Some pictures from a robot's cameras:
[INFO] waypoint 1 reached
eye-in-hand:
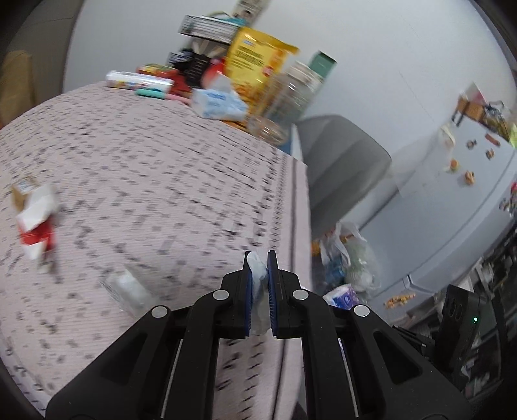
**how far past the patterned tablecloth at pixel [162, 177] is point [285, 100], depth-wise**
185 millimetres

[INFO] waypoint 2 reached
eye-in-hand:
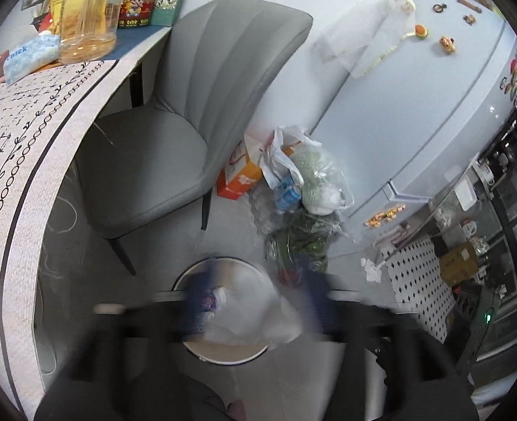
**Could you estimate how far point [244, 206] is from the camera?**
1085 millimetres

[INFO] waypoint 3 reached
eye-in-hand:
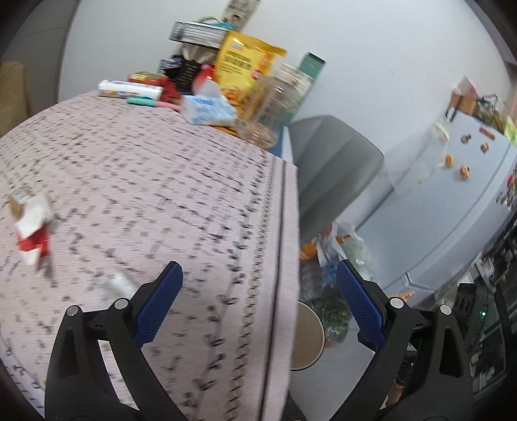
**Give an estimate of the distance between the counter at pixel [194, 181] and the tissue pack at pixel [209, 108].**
244 millimetres

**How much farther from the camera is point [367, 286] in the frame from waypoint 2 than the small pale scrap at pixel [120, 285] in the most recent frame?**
959 millimetres

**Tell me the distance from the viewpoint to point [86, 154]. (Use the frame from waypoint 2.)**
420 millimetres

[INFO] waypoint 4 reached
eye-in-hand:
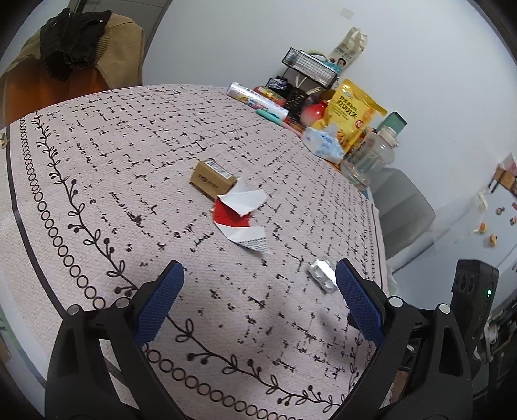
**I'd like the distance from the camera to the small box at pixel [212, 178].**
215 millimetres

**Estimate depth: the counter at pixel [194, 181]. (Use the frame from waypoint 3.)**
301 millimetres

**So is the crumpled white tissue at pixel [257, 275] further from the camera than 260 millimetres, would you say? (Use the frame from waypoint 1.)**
no

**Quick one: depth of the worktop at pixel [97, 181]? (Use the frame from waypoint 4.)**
155 millimetres

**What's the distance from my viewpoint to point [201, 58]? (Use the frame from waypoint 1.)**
601 millimetres

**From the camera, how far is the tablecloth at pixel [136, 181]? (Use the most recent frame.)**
185 millimetres

